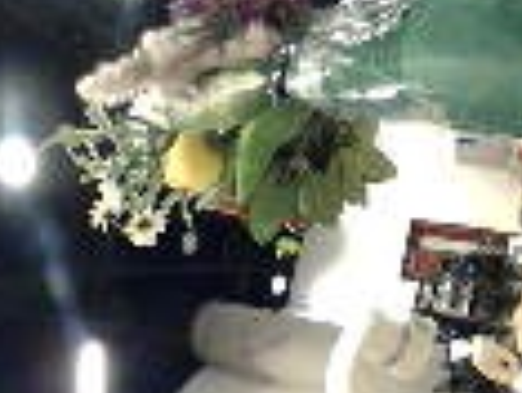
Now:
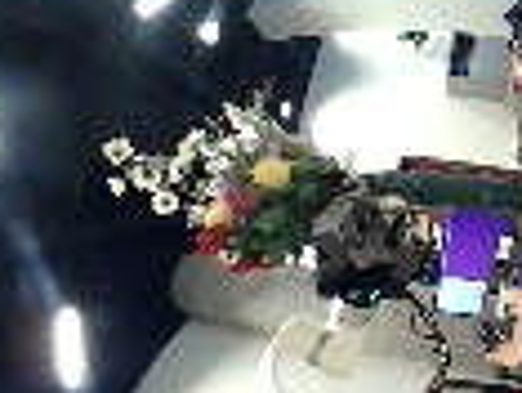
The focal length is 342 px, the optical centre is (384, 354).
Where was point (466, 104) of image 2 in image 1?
[473, 172]
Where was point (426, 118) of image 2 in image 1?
[434, 185]
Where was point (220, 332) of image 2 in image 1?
[235, 380]
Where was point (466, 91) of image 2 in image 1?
[472, 158]
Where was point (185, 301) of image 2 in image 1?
[203, 347]
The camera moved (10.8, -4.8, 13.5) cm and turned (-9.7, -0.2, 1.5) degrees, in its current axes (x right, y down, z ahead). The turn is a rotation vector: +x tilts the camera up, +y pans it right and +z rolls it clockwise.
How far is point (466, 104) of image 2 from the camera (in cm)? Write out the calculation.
Match in image 1: (473, 172)
Lens distortion: too large to triangulate
Estimated depth ≈ 375.7 cm
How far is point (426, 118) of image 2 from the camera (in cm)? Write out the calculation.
Match in image 1: (434, 185)
Lens distortion: too large to triangulate
Estimated depth ≈ 385.8 cm
